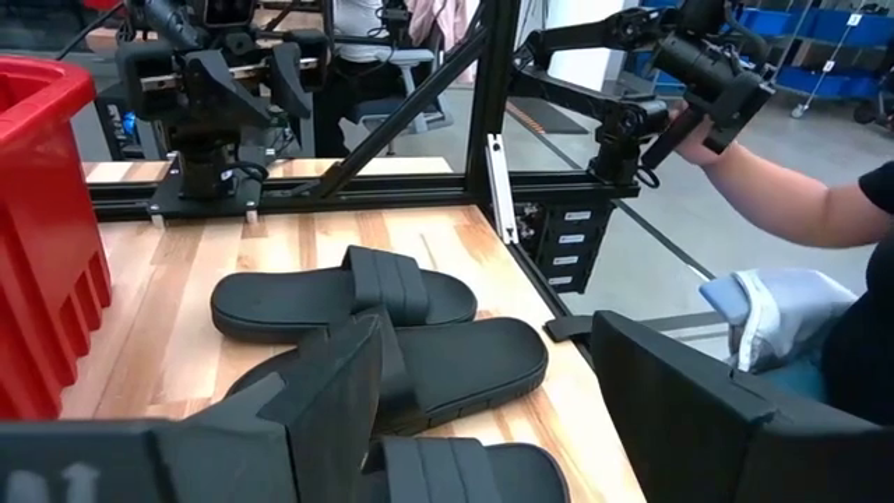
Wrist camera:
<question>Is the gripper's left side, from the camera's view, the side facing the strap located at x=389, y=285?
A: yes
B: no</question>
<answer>A</answer>
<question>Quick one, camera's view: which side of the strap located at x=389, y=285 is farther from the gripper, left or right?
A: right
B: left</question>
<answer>B</answer>
